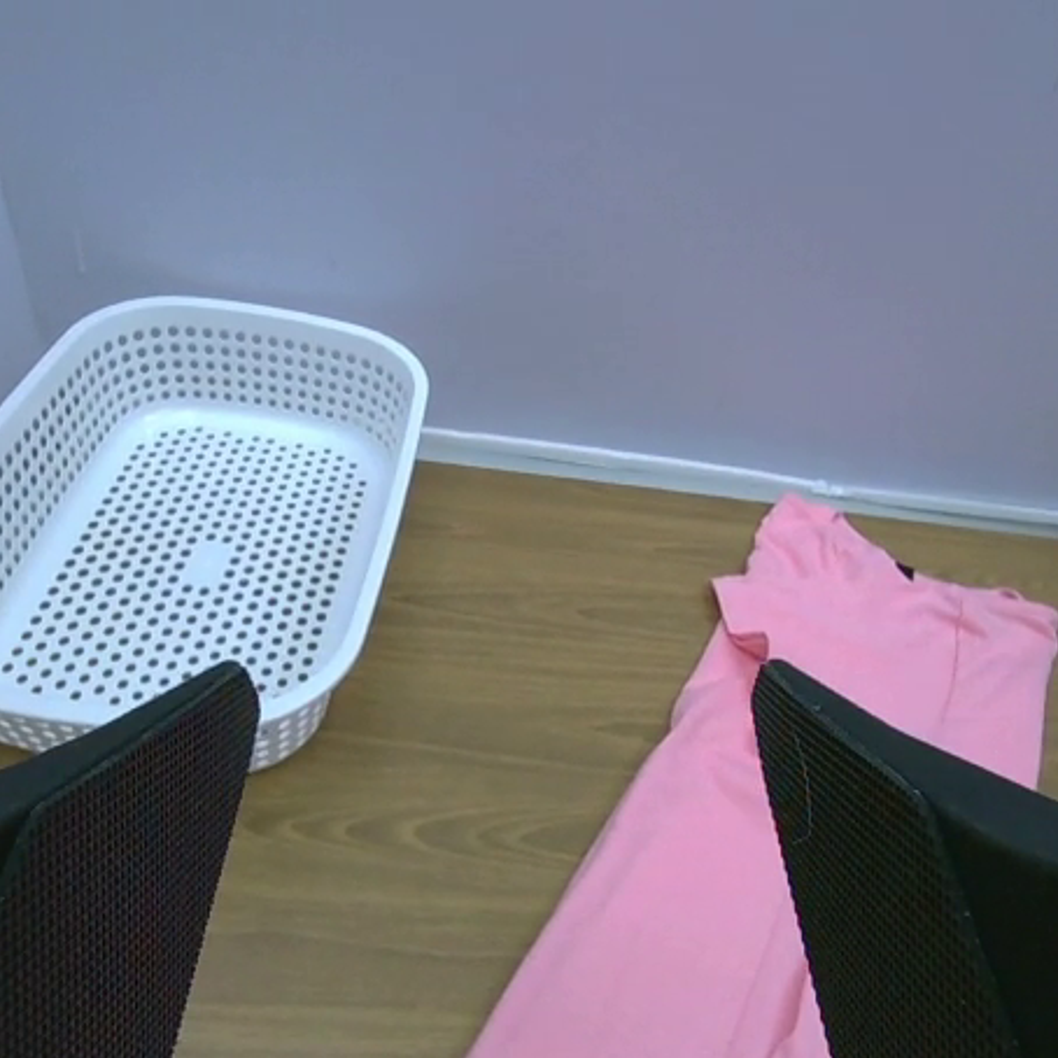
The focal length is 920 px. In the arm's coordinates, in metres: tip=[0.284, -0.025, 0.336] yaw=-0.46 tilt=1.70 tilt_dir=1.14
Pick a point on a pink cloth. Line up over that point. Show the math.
Pink cloth: at (658, 1000)
Where the gripper would land: below the picture
Gap right in the picture ≈ 0.120 m
Gap up in the picture ≈ 0.081 m
Picture right, in the arm's axes = (cos(yaw), sin(yaw)) = (cos(-0.46), sin(-0.46)) = (0.896, -0.444)
Picture up, in the arm's axes = (-sin(yaw), cos(yaw)) = (0.444, 0.896)
Move = gap right · picture right + gap up · picture up = 0.120 · (0.896, -0.444) + 0.081 · (0.444, 0.896) = (0.143, 0.019) m
Target = tip + move = (0.284, -0.025) + (0.143, 0.019) = (0.427, -0.006) m
Distance to move = √(0.143² + 0.019²) = 0.144 m
Lined up to begin with (within 0.02 m)? 0.144 ≥ 0.02, so no
